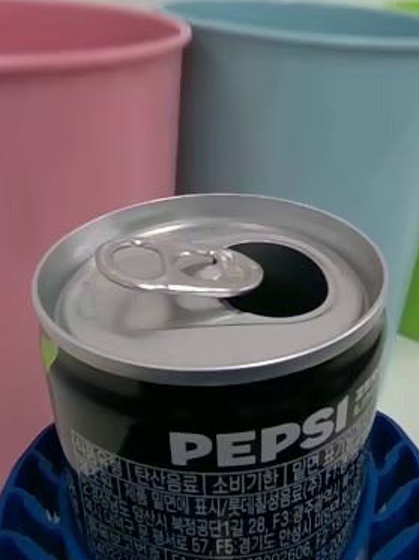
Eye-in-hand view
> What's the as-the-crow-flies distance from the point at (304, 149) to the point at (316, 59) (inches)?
1.5 inches
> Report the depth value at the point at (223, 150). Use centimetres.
26.6 centimetres
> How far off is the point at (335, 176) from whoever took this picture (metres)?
0.261 metres
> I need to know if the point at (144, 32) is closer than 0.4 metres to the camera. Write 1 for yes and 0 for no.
1
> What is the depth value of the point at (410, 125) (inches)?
10.1 inches
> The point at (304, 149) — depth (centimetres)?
25.4 centimetres
